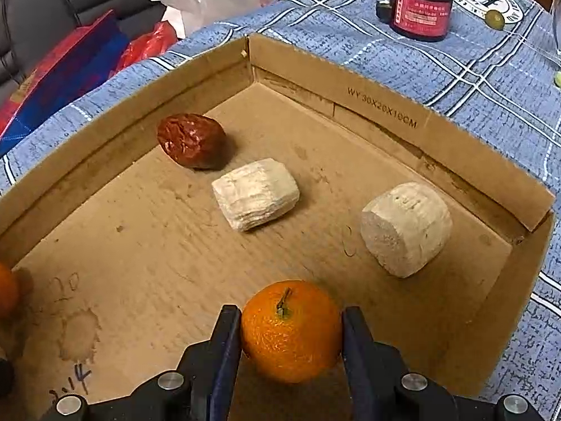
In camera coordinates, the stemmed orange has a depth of 4.0 inches.
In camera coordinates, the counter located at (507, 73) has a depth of 9.2 inches.
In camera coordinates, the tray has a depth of 6.3 inches.
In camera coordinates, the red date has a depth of 6.4 inches.
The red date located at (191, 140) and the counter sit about 10.4 inches from each other.
